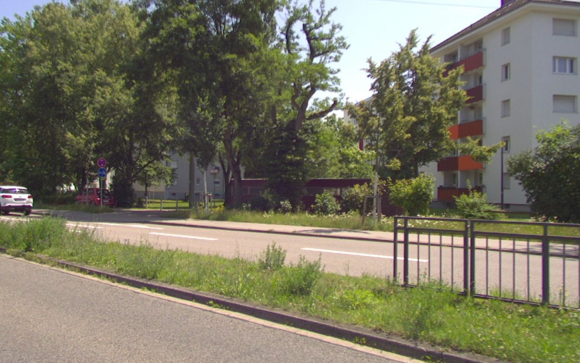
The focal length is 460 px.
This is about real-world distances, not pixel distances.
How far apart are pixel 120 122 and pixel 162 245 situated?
22.7m

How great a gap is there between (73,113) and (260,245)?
31.5 m

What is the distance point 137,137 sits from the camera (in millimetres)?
31132

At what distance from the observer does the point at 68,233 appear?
8.40 metres

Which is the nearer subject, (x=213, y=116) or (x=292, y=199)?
(x=213, y=116)

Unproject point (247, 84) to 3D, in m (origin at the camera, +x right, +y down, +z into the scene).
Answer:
(-2.87, -6.29, 30.42)

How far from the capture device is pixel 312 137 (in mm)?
27326

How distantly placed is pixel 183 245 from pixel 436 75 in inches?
856

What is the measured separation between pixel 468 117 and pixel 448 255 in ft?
109

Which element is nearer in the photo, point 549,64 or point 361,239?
point 361,239

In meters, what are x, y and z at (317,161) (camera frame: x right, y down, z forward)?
(2.05, -1.57, 36.49)

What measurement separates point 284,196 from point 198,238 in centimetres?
1399

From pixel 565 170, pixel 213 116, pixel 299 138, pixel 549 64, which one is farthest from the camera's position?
pixel 549 64

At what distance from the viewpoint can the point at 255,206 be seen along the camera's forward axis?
1043 inches

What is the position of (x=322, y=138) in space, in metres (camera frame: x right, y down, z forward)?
(1.84, -2.44, 26.96)

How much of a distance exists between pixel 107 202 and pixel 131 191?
2.97 meters

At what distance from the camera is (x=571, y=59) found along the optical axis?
35250mm

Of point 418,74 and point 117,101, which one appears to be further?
point 117,101

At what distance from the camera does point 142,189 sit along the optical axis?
67.8m

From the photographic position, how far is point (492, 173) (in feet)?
123

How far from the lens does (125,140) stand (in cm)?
3535

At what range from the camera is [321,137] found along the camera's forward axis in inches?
1096

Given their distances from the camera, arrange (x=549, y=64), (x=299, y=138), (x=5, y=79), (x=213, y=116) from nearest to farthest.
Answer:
(x=213, y=116)
(x=299, y=138)
(x=549, y=64)
(x=5, y=79)
